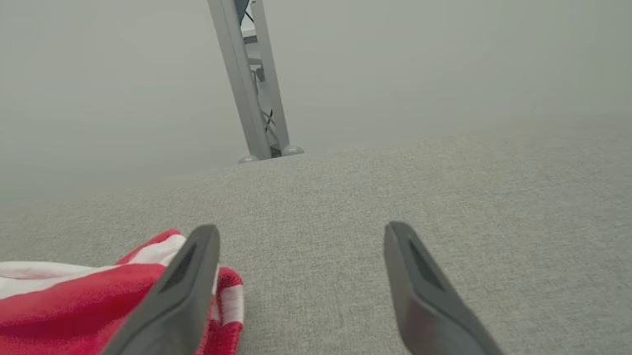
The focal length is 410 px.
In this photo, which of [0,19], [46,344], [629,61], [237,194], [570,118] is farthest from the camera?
[629,61]

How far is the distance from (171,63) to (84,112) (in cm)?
16.3

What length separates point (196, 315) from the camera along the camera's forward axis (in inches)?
3.24

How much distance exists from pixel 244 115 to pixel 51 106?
297 millimetres

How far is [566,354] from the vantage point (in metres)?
0.167

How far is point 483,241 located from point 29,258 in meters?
0.303

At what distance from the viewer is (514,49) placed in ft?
2.134

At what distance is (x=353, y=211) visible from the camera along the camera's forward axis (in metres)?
0.277

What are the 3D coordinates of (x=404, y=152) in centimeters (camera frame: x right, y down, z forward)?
(7.6, -2.1, 36.3)

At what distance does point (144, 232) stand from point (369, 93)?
0.468 meters

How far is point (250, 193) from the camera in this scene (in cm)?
32.2

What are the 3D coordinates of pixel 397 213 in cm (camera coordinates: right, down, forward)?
(5.2, 2.3, 26.9)

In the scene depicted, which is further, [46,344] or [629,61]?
[629,61]

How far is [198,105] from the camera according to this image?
0.647 m

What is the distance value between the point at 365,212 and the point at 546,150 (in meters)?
0.161

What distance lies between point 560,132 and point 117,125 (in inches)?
23.66

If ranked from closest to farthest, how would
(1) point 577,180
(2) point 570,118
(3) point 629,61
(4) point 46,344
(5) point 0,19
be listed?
(4) point 46,344 → (1) point 577,180 → (2) point 570,118 → (5) point 0,19 → (3) point 629,61

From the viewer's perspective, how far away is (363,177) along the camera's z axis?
0.322 metres

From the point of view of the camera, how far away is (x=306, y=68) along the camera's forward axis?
643 mm

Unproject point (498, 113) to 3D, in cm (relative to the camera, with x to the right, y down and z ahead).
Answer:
(29.9, -10.5, 69.5)

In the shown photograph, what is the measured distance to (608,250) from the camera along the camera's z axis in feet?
0.714

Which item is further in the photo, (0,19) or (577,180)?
(0,19)
